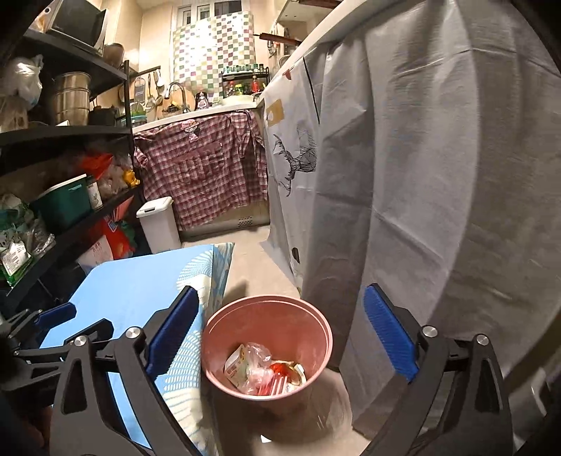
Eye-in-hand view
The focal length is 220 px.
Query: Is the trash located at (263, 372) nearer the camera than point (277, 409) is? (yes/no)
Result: No
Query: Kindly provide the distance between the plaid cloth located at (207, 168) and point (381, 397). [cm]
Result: 132
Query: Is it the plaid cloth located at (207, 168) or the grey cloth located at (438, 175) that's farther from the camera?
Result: plaid cloth
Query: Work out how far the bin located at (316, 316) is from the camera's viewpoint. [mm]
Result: 406
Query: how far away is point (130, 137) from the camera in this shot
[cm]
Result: 100
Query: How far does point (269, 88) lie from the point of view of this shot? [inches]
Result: 20
